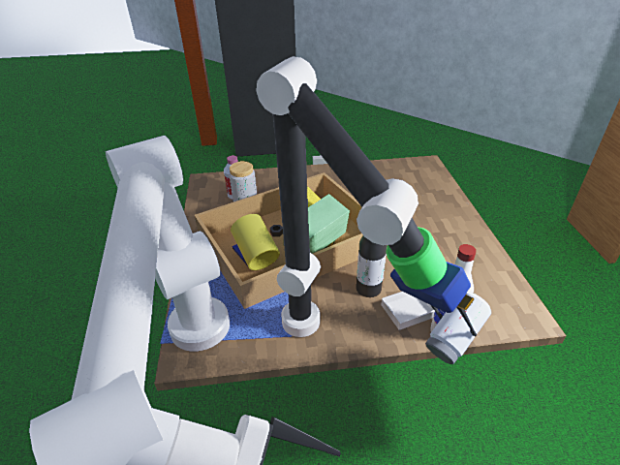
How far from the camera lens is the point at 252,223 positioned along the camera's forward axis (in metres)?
1.049

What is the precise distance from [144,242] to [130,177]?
150 millimetres

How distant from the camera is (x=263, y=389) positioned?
5.294 ft

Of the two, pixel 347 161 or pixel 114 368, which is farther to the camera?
pixel 347 161

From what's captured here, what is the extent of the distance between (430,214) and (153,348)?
47.81 inches

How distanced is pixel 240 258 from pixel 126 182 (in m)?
0.441

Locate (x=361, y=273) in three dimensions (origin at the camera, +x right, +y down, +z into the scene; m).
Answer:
(0.115, 0.092, 0.978)

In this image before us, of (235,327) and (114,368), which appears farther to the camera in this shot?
(235,327)

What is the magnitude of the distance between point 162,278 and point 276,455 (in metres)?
0.934

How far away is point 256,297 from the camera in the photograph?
0.990 meters

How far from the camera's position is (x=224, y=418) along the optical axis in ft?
5.025

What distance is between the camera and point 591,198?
2.177 metres

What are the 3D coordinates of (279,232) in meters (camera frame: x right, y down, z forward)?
(-0.082, -0.001, 1.174)

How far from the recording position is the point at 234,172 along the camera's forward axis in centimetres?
118.4

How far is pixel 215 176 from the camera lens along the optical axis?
1438mm

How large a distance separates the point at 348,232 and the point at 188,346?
0.516 meters

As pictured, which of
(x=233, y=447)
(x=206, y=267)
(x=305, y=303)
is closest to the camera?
(x=233, y=447)

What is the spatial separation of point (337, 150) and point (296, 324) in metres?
0.449

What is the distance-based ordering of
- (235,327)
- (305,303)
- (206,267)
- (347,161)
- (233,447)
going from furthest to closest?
1. (235,327)
2. (305,303)
3. (206,267)
4. (347,161)
5. (233,447)

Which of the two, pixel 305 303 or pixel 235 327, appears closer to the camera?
pixel 305 303

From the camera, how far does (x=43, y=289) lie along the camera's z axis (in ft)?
6.670

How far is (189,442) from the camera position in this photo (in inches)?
18.50

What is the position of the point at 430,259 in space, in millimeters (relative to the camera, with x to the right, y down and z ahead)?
(166, 37, 604)
